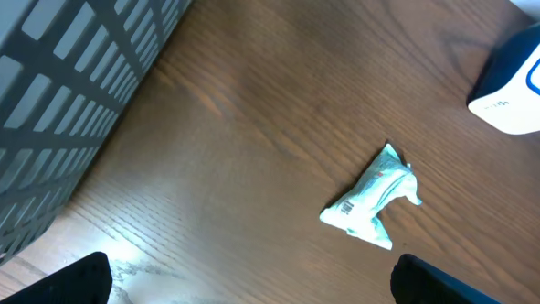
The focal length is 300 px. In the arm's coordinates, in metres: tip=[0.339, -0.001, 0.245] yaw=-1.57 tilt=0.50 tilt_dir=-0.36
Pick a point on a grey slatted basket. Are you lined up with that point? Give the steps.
Grey slatted basket: pixel (37, 114)
Where the gripper would land: (207, 195)
Error right in the picture ≈ -0.092 m
Error up in the picture ≈ 0.059 m
Picture right, in the arm's axes = (cos(yaw), sin(yaw)) = (cos(-1.57), sin(-1.57)) = (0.001, -1.000)
Picture up, in the arm's axes = (-sin(yaw), cos(yaw)) = (1.000, 0.001)
Move = error right × picture right + error up × picture up = -0.092 × (0.001, -1.000) + 0.059 × (1.000, 0.001) = (0.059, 0.092) m
New position = tip + move = (0.339, -0.001) + (0.059, 0.092) = (0.398, 0.091) m
Distance to move = √(0.059² + 0.092²) = 0.109 m
Lined up (within 0.02 m)? 0.109 ≥ 0.02, so no
